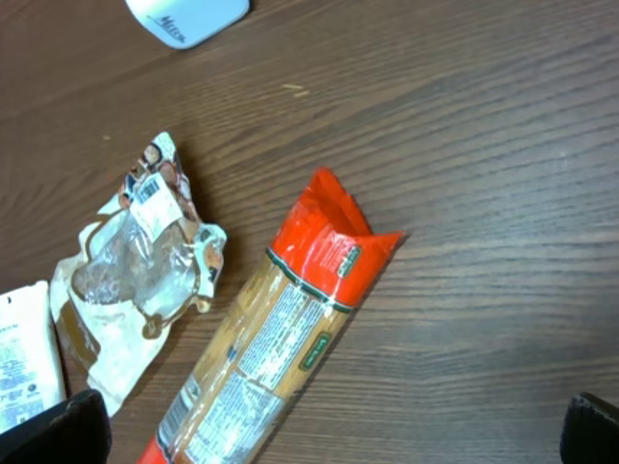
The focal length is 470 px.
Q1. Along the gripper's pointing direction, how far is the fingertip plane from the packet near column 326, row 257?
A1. Close to 8.4 inches.

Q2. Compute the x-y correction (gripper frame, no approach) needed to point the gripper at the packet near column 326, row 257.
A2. Move 0.2 inches left and 2.7 inches down.

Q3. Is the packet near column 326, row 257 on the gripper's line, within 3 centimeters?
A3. No.

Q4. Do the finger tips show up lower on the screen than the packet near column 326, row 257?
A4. Yes.

